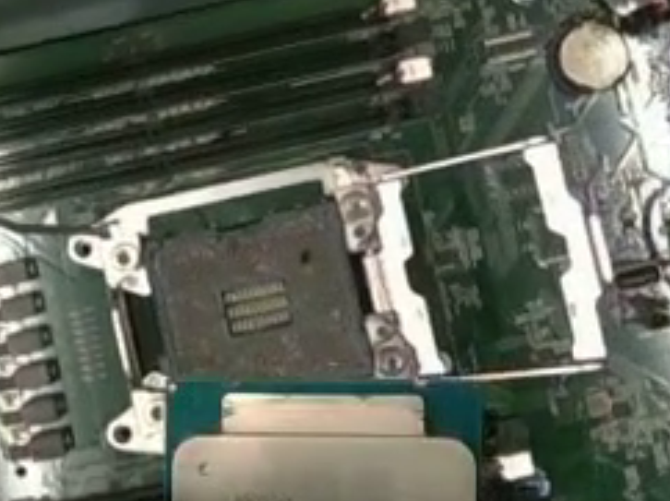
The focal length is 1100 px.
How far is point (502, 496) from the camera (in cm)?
15.3
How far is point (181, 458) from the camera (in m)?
0.154
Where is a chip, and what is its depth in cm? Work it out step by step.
Pixel: (258, 303)
Edges: (162, 326), (354, 287)
Size in pixels = sqrt((354 - 162)**2 + (326 - 287)**2) = 196 px
Real size ~ 5.8 cm
Depth = focal length * real size / size in pixels = 1100 * 5.8 / 196 = 32.6 cm
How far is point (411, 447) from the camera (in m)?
0.154
